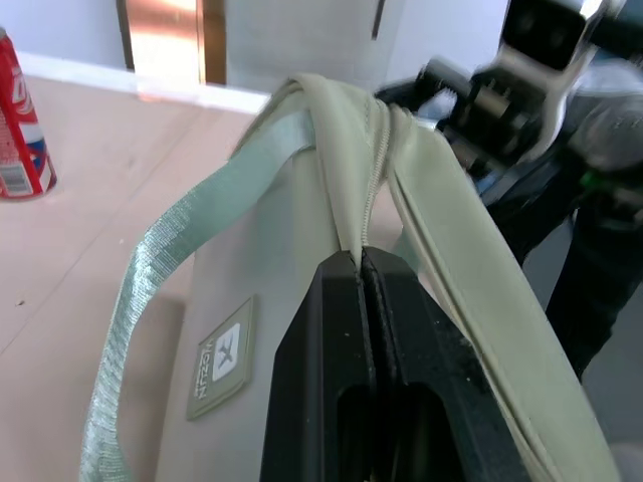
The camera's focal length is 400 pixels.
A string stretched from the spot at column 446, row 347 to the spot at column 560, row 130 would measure 23 centimetres.
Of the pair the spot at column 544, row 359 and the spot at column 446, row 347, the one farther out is the spot at column 544, row 359.
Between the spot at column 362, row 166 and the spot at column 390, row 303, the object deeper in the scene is the spot at column 362, row 166.
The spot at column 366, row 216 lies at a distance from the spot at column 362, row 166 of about 2 centimetres.
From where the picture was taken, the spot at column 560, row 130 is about 24 centimetres away.
